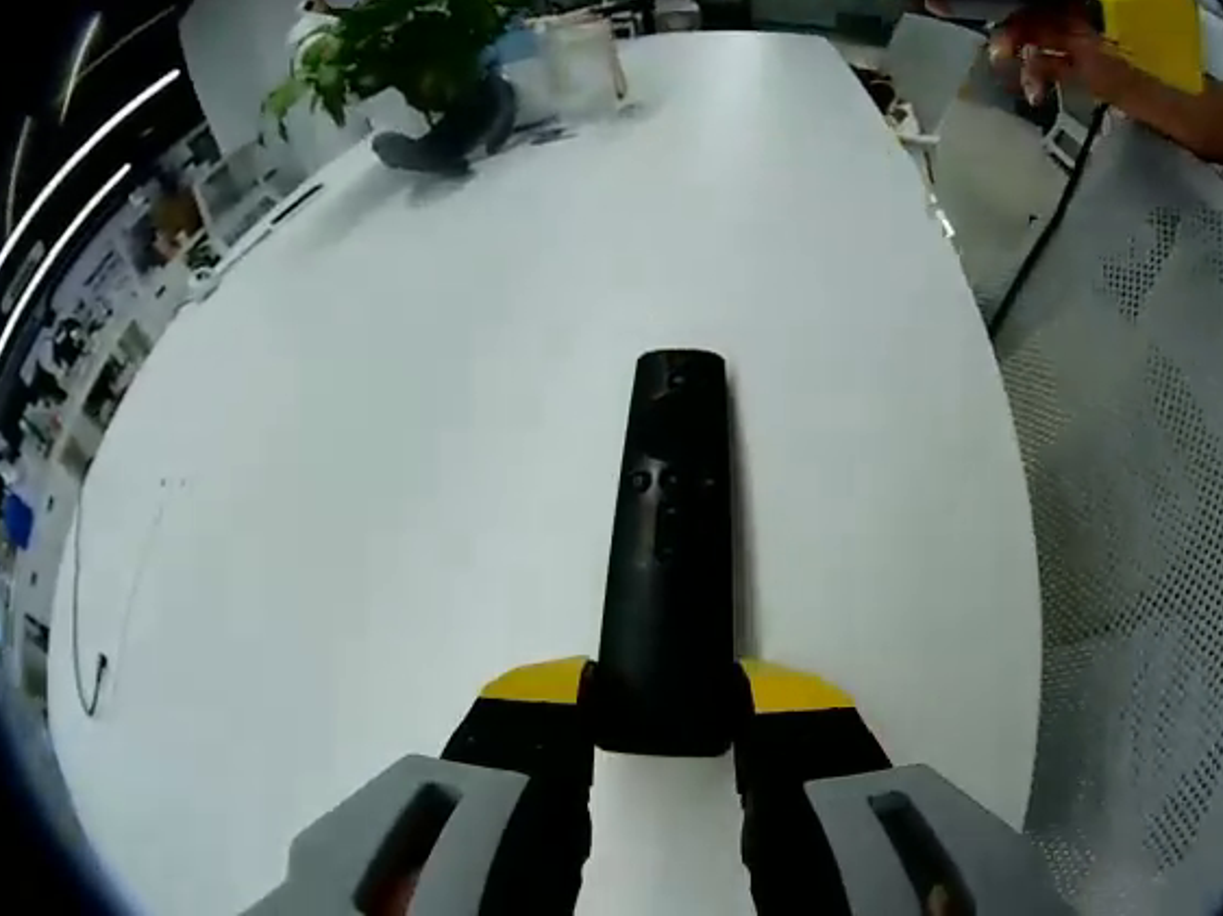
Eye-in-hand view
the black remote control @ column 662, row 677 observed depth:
4 inches.
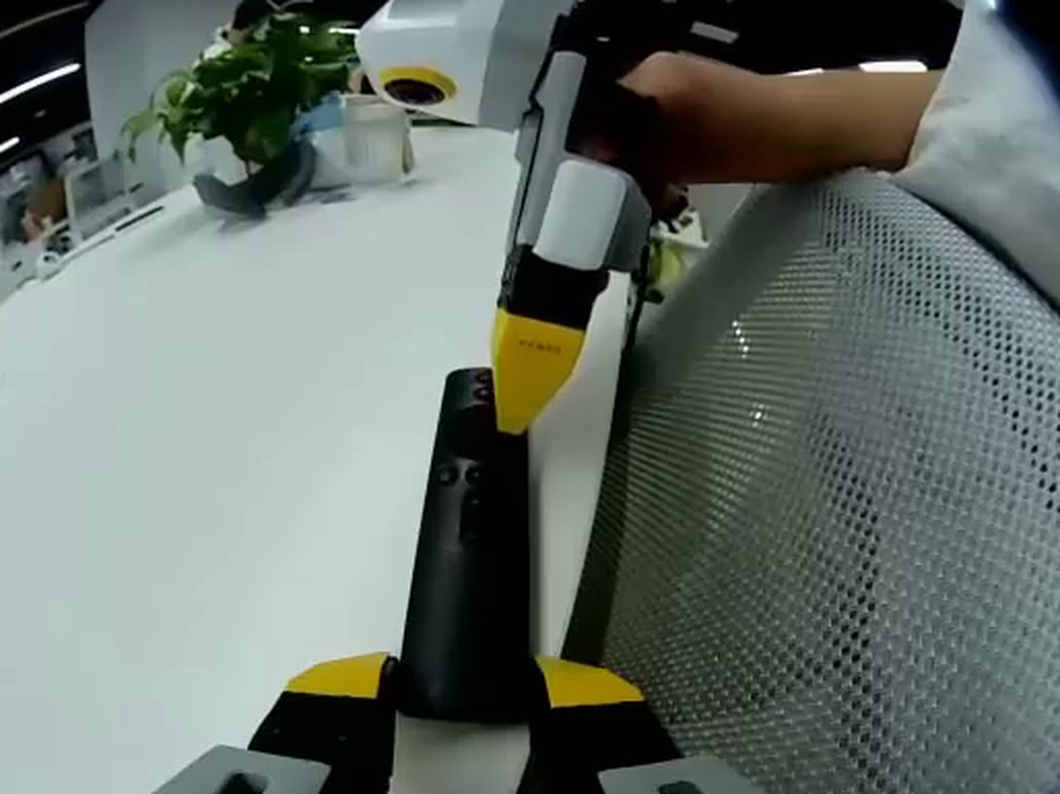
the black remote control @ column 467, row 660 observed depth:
4 inches.
